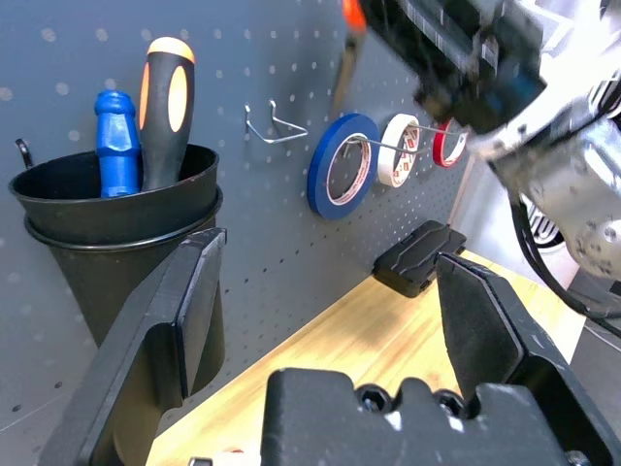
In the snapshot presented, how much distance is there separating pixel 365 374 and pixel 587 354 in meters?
1.09

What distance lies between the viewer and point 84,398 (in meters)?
0.06

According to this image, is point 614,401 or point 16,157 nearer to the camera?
point 16,157

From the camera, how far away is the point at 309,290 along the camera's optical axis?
16.82 inches

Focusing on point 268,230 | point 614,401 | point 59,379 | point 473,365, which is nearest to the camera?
point 473,365

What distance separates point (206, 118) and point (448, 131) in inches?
16.28

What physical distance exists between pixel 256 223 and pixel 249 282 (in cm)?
5.8

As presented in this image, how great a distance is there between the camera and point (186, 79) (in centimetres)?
18.9

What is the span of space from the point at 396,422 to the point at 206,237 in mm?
75

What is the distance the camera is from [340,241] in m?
0.44

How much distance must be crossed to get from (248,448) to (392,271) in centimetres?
30.7

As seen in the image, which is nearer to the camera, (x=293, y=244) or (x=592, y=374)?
(x=293, y=244)

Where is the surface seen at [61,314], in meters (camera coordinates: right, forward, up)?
(-0.151, 0.232, -0.048)

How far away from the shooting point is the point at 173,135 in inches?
7.44

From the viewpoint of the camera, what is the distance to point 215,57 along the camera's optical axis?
0.25m

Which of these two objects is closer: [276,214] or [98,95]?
[98,95]

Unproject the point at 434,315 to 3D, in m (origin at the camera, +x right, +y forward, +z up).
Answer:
(0.172, 0.530, -0.111)

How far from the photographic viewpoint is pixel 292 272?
392 millimetres

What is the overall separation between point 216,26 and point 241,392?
13.82 inches

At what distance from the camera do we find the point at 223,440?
1.248 feet

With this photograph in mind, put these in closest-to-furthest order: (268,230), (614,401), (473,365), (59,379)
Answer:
(473,365) → (59,379) → (268,230) → (614,401)

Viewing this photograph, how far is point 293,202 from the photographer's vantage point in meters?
0.35

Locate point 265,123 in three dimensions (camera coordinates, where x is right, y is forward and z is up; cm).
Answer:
(-3.5, 29.8, 8.7)
